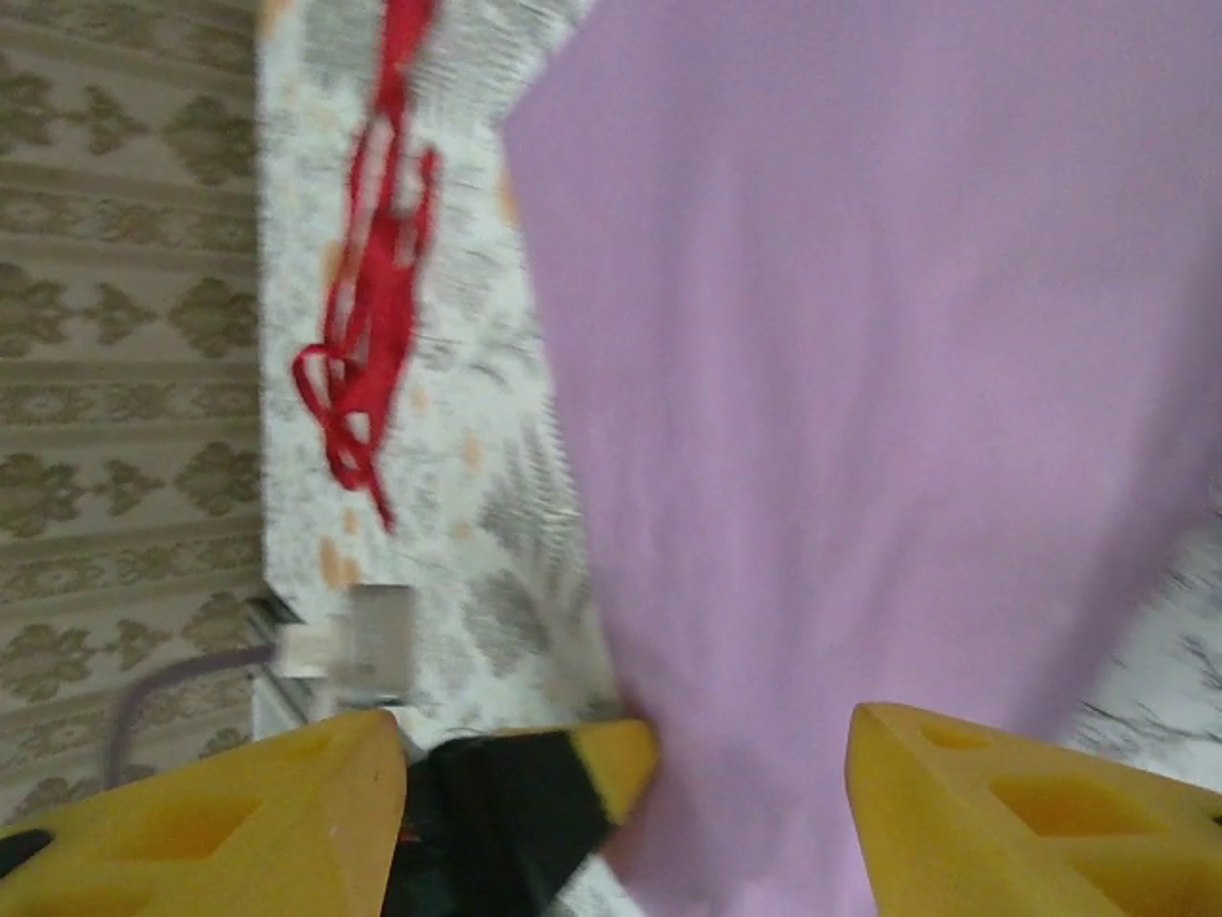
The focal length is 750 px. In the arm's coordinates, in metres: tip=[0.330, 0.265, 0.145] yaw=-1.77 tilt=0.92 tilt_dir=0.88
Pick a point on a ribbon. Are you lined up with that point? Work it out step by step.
Ribbon: pixel (365, 325)
Going straight down, the gripper lands at: (1031, 577)
Gap right in the image: about -0.344 m
Gap up in the image: about 0.095 m
Image right, in the arm's axes = (cos(yaw), sin(yaw)) = (cos(-1.77), sin(-1.77)) = (-0.198, -0.980)
Image up, in the arm's axes = (-sin(yaw), cos(yaw)) = (0.980, -0.198)
Move = gap right * image right + gap up * image up = -0.344 * (-0.198, -0.980) + 0.095 * (0.980, -0.198) = (0.161, 0.318) m
Target = tip + move = (0.330, 0.265) + (0.161, 0.318) = (0.491, 0.583) m
Distance to move = sqrt(0.161^2 + 0.318^2) = 0.356 m
Lined up (within 0.02 m)? 0.356 >= 0.02, so no
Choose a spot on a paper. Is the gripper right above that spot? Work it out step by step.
Paper: pixel (860, 325)
Going straight down, the gripper lands at: (1031, 577)
Gap right in the image: about -0.045 m
Gap up in the image: about 0.064 m
Image right, in the arm's axes = (cos(yaw), sin(yaw)) = (cos(-1.77), sin(-1.77)) = (-0.198, -0.980)
Image up, in the arm's axes = (-sin(yaw), cos(yaw)) = (0.980, -0.198)
Move = gap right * image right + gap up * image up = -0.045 * (-0.198, -0.980) + 0.064 * (0.980, -0.198) = (0.072, 0.031) m
Target = tip + move = (0.330, 0.265) + (0.072, 0.031) = (0.402, 0.296) m
Distance to move = sqrt(0.072^2 + 0.031^2) = 0.078 m
Lined up (within 0.02 m)? 0.078 >= 0.02, so no
